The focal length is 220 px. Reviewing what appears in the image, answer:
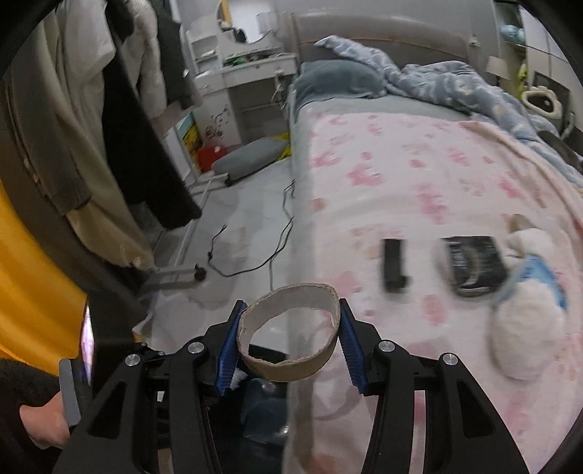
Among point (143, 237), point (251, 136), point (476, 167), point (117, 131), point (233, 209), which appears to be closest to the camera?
point (476, 167)

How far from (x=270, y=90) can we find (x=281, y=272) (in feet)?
4.541

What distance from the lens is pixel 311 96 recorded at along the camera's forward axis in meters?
0.776

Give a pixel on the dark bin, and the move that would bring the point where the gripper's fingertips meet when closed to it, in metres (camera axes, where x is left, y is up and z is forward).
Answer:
(266, 401), offset (0.061, -0.346, 0.322)

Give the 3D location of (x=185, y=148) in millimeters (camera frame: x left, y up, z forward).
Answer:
(609, 557, 1106)

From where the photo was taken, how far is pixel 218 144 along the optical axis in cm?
147.4

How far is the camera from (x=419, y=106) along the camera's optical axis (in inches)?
23.95

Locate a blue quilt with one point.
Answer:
(456, 88)

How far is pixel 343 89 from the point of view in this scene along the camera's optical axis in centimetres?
74.8

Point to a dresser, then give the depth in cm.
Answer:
(241, 84), 117.3 cm

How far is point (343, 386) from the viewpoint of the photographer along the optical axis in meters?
0.132

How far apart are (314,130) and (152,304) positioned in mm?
822

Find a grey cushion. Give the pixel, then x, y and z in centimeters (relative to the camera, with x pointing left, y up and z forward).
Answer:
(251,159), at (23.1, 51.5, 125.6)

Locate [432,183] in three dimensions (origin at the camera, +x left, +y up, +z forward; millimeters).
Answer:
(-197, 86, 259)

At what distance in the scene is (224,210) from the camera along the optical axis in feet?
3.520

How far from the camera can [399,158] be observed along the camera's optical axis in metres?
0.317

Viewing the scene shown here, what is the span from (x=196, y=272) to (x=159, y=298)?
203 mm

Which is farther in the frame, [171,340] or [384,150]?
[171,340]

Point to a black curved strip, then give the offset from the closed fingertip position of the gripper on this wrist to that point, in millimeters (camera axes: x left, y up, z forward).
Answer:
[392,265], offset (-84, 20, 45)

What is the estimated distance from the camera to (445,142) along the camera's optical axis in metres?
0.355

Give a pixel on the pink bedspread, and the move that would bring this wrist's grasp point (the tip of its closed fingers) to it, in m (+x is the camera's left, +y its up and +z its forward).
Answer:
(419, 175), offset (-0.185, 0.138, 0.146)

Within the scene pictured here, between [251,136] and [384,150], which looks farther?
[251,136]

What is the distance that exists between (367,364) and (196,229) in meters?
1.055
